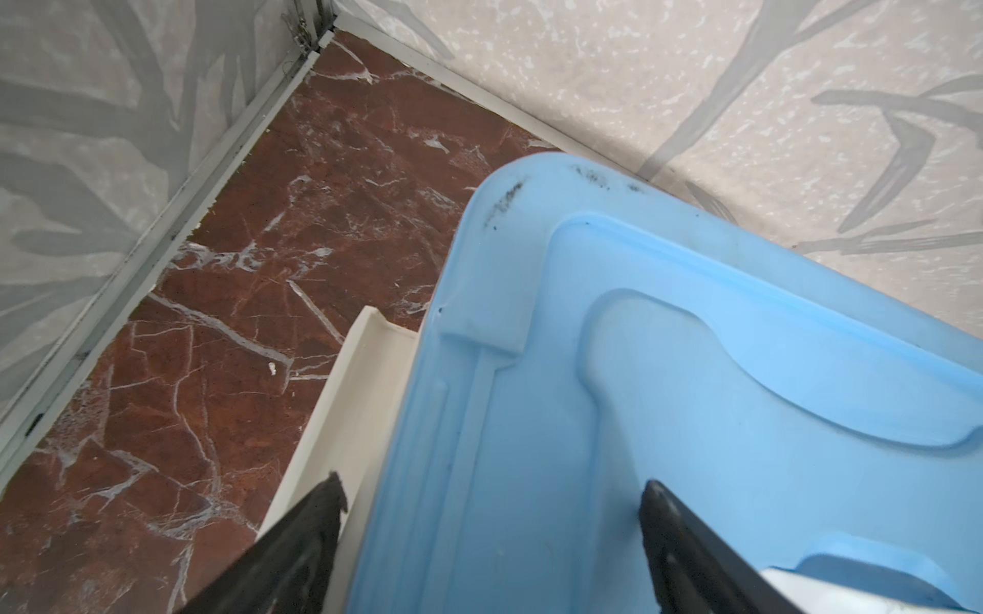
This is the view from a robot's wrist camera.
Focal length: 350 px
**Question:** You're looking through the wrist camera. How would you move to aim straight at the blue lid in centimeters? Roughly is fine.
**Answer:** To aim the arm at the blue lid, jog it 5 cm right and 3 cm up.

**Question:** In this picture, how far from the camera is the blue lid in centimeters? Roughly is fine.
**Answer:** The range from the camera to the blue lid is 11 cm.

